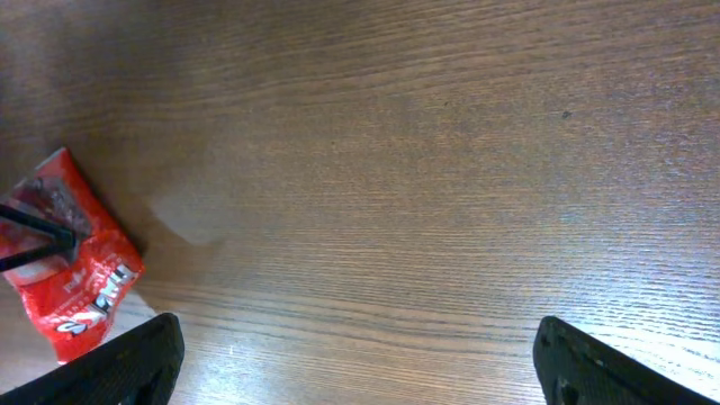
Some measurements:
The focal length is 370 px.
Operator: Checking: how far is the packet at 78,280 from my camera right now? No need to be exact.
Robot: 285 mm.
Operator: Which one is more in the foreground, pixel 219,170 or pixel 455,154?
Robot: Pixel 455,154.
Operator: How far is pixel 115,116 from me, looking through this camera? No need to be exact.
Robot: 299 mm.
